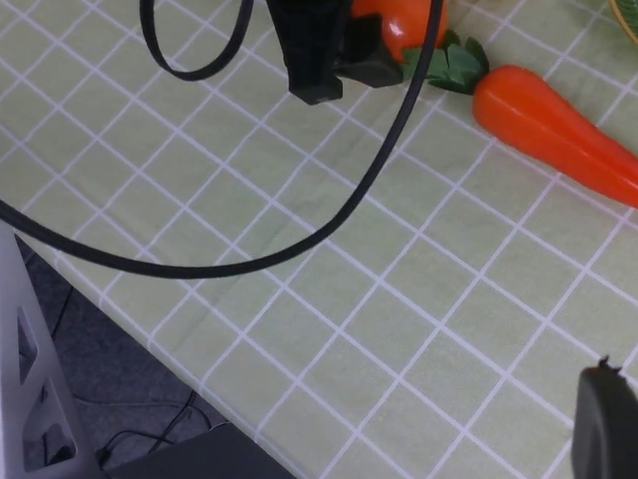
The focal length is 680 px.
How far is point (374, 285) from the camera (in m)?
0.424
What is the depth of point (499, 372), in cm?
39.2
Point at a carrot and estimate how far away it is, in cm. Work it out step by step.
Position in the image: (523, 114)
Opposite edges: (541, 161), (577, 111)
Size in pixels = sqrt((577 - 541)^2 + (161 - 111)^2) = 62 px
Actual size ≈ 3.5 cm
Depth = focal length * actual size / size in pixels = 680 * 3.5 / 62 = 38.4 cm
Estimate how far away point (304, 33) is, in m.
0.333
